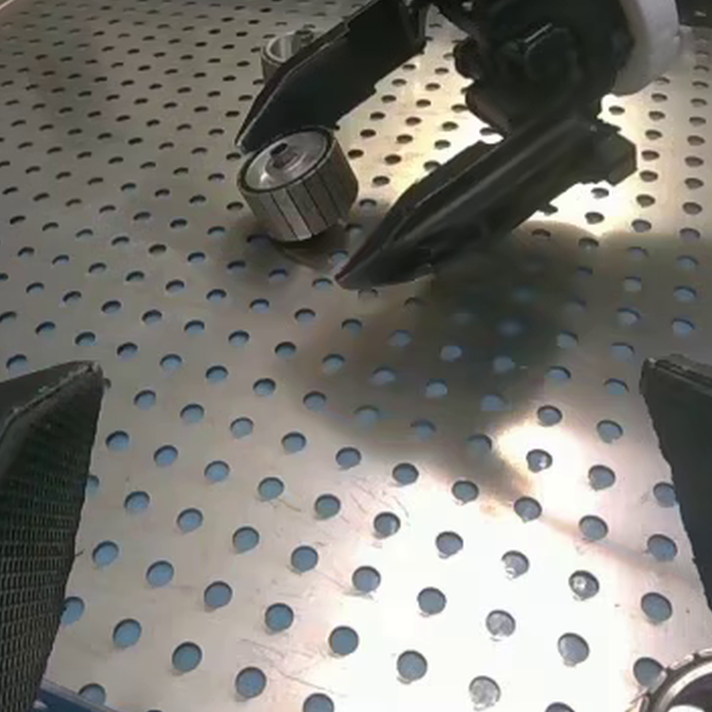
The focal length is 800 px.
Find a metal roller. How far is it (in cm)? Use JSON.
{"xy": [296, 183], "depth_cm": 24.8}
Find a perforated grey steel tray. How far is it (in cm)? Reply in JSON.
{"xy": [387, 565], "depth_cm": 17.4}
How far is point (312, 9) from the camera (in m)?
0.399
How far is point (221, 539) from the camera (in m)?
0.184
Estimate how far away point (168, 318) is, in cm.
24.3
